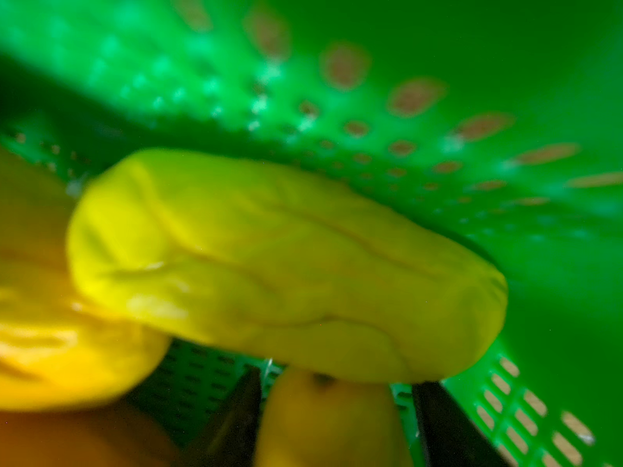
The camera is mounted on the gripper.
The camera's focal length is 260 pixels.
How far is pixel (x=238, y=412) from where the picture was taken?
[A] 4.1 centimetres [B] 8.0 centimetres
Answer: B
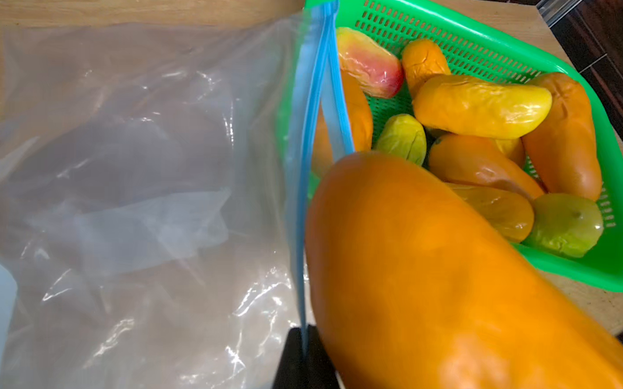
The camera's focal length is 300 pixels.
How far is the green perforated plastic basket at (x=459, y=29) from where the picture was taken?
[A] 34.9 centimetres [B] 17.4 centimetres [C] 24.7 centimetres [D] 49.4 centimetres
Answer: A
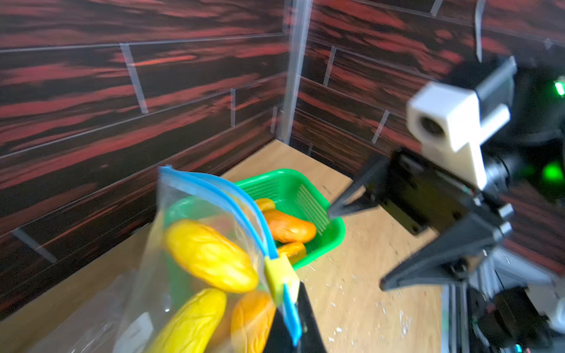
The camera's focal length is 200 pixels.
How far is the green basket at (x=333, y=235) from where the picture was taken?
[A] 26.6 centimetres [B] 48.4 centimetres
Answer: B
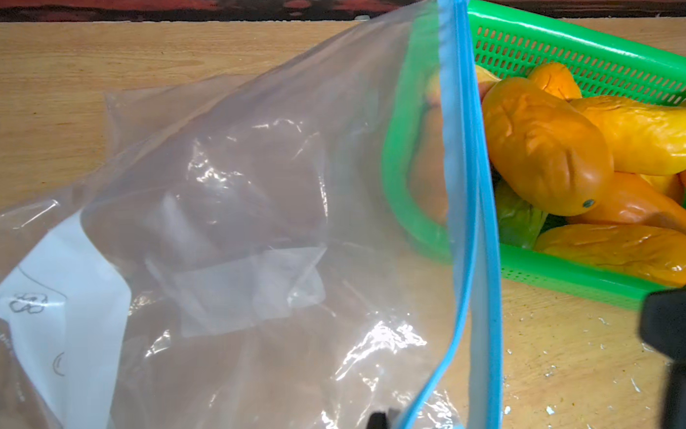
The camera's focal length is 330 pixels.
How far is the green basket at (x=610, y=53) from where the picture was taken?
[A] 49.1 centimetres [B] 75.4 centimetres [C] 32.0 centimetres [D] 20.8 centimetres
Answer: C
